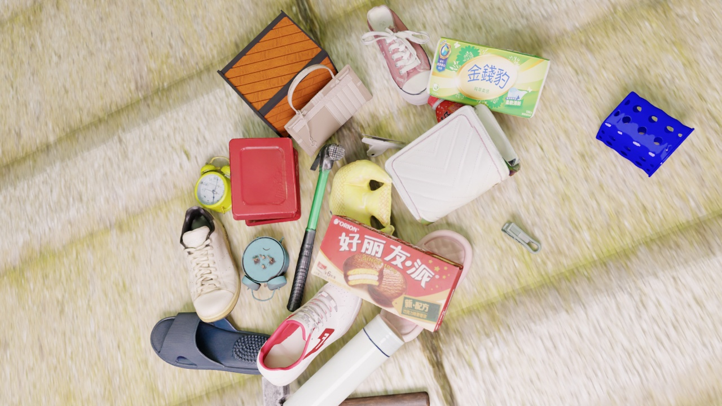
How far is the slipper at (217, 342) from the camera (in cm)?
95.5
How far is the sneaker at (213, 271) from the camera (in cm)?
96.8
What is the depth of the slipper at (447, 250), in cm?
91.6
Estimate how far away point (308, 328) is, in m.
0.855
